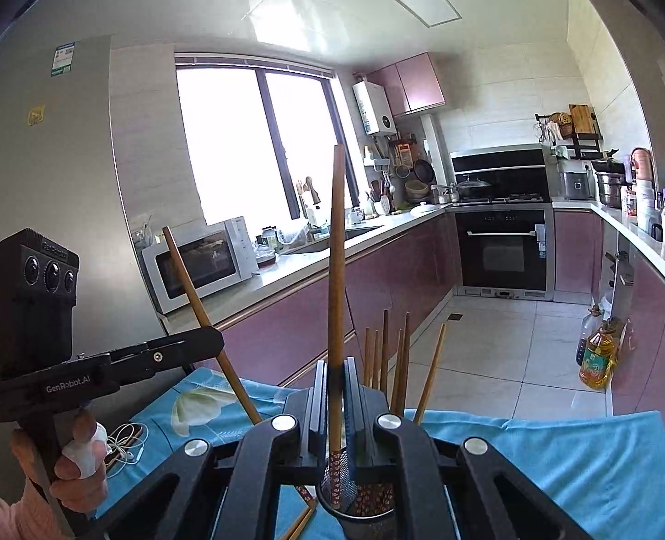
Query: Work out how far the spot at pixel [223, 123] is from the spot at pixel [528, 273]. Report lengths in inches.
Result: Approximately 96.2 in.
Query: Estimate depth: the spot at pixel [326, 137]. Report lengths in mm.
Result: It's roughly 2256 mm from the lens.
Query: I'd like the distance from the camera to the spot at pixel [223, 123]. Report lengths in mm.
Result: 1522 mm from the camera.
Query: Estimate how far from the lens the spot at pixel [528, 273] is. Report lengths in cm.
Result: The spot at pixel [528, 273] sits about 184.5 cm away.
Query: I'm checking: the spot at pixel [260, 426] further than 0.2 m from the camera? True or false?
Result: False
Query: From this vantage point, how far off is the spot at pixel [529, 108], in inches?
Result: It's 69.0 in away.
